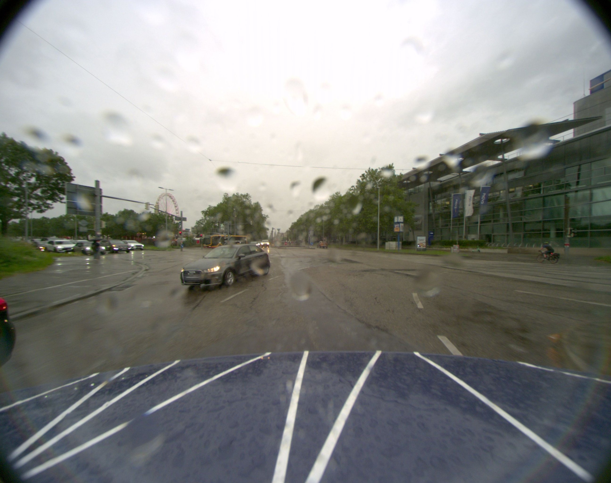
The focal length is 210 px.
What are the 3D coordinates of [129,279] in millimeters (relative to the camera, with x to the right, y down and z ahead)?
(-8339, 1650, 10083)

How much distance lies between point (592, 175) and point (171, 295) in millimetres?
50694

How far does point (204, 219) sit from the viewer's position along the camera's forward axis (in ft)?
193

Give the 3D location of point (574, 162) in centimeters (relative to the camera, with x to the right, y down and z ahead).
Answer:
(3908, -1190, 3127)

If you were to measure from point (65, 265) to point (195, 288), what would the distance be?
13.5 m

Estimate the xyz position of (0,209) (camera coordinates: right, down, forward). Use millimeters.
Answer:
(-32253, -3654, 22569)

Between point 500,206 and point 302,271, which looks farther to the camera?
point 500,206

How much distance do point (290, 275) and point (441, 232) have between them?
191ft

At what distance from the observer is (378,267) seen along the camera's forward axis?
461 inches

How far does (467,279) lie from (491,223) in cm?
4653

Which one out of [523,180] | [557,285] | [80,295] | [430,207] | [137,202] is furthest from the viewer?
[430,207]

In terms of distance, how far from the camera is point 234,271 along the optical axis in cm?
741

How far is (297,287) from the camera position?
24.6 feet

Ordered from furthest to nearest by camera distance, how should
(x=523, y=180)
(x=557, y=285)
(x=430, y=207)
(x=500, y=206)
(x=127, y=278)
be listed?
(x=430, y=207) → (x=500, y=206) → (x=523, y=180) → (x=127, y=278) → (x=557, y=285)

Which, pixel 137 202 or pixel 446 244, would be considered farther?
pixel 446 244

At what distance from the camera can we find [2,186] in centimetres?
2197

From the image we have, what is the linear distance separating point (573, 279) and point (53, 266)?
26.8m

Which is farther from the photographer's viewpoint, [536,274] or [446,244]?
[446,244]

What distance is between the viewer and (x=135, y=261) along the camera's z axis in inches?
689

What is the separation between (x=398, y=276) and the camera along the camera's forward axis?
900 cm

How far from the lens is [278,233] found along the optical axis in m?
49.1

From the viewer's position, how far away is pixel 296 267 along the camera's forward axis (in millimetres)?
12332

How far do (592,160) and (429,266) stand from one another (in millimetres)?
38610
